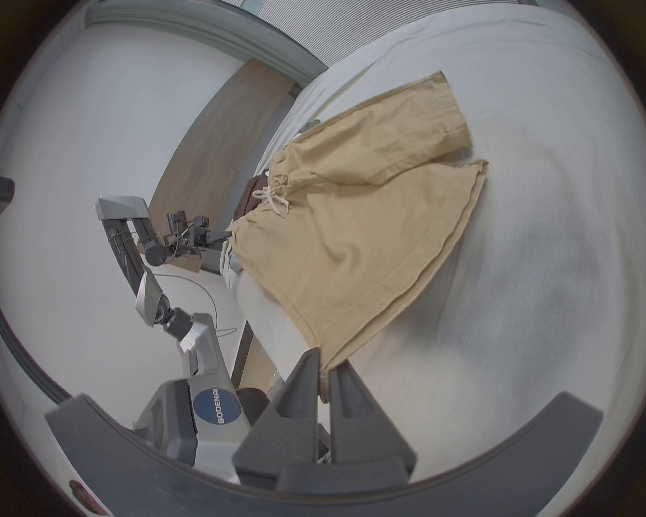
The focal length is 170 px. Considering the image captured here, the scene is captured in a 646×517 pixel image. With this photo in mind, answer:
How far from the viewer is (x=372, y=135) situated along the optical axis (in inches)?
10.53

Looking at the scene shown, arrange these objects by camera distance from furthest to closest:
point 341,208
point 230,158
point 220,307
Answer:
point 220,307
point 230,158
point 341,208

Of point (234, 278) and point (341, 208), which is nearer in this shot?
point (341, 208)

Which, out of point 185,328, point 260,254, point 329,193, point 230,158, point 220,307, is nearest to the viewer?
point 329,193

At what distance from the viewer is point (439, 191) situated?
0.13m

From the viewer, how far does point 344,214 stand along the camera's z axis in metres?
0.24

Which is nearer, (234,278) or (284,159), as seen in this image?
(284,159)

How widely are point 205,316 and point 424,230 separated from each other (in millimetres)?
599

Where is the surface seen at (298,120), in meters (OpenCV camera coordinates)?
(-0.115, -0.655, 0.684)

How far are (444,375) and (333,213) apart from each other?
242 mm

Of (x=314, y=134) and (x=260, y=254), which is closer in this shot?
(x=260, y=254)

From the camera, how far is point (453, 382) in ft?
0.35

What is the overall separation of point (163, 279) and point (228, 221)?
20.82 inches

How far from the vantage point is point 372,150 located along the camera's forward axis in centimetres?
20.7

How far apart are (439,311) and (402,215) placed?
0.10 m

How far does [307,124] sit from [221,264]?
30.57 inches

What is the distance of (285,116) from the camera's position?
988 mm

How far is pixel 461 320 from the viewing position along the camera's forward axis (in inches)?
4.84

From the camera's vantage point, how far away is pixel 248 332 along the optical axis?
1212 mm

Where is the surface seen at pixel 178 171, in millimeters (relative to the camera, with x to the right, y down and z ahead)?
(-794, -485, 724)

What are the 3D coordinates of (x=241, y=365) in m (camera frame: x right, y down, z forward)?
(-0.660, 0.853, 1.217)

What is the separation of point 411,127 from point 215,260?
1.09 m

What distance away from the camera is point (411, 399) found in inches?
5.03
